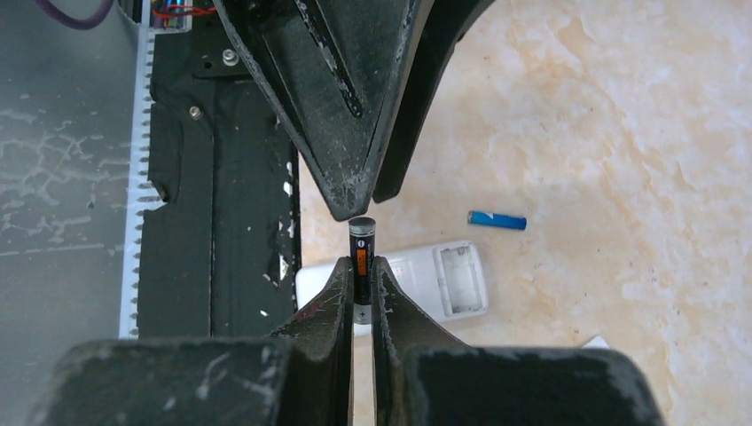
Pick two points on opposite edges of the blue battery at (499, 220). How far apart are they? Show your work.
Physical size ≈ 4.5 cm
Edges: (467, 216), (526, 224)
Size in pixels = √((526 − 467)² + (224 − 216)²) = 60 px
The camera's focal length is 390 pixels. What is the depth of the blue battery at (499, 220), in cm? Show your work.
Depth = focal length × physical size / size in pixels = 390 × 4.5 / 60 = 29.2 cm
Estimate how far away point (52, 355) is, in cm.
27.0
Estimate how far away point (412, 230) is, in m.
0.295
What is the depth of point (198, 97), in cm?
31.3
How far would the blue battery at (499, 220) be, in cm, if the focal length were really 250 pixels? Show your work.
Depth = focal length × physical size / size in pixels = 250 × 4.5 / 60 = 18.8 cm
